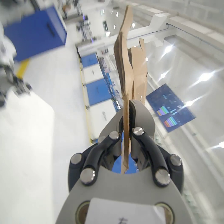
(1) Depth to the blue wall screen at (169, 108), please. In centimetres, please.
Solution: 400.5cm.
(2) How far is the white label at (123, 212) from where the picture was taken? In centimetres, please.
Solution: 4.5cm.
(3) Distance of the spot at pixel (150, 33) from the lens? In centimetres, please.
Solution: 410.9cm.
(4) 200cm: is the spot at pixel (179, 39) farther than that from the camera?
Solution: Yep.
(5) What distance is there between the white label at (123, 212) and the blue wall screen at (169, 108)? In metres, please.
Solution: 4.646m.
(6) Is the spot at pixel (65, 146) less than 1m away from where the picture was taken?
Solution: Nope.
